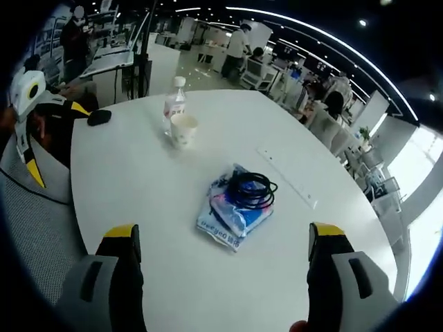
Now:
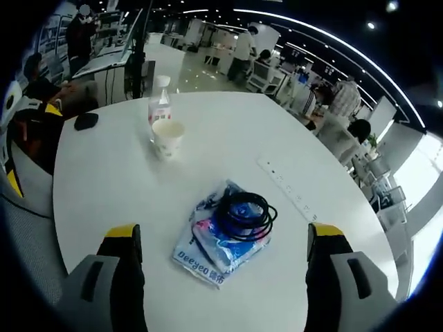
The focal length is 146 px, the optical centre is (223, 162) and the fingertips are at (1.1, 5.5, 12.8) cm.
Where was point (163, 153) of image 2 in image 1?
[180, 142]
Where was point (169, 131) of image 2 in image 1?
[187, 123]
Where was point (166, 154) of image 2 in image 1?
[182, 143]
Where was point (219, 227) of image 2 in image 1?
[232, 199]
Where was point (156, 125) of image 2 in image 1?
[175, 118]
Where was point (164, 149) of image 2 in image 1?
[181, 138]
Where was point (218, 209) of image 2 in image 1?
[229, 186]
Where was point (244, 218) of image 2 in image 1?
[252, 191]
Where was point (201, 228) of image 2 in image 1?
[218, 199]
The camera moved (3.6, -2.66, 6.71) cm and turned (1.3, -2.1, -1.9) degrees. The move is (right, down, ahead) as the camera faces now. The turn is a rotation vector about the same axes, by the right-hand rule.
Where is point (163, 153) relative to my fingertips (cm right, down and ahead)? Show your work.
In image 1: (180, 142)
Lens distortion: too large to triangulate
Estimated depth ≈ 30.0 cm
Right of the camera ≈ -13.0 cm
Down from the camera ≈ -2.1 cm
Offset = (right, down, depth) - fingertips = (-13.0, -2.1, 30.0) - (1.1, 5.5, 12.8) = (-14.1, -7.6, 17.2) cm
Would the fingertips close on that exact spot? no
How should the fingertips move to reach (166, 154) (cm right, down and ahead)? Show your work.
In image 1: (182, 143)
Lens distortion: too large to triangulate
Estimated depth ≈ 30.6 cm
Right of the camera ≈ -12.5 cm
Down from the camera ≈ -1.8 cm
Offset = (right, down, depth) - fingertips = (-12.5, -1.8, 30.6) - (1.1, 5.5, 12.8) = (-13.6, -7.3, 17.8) cm
Would the fingertips close on that exact spot? no
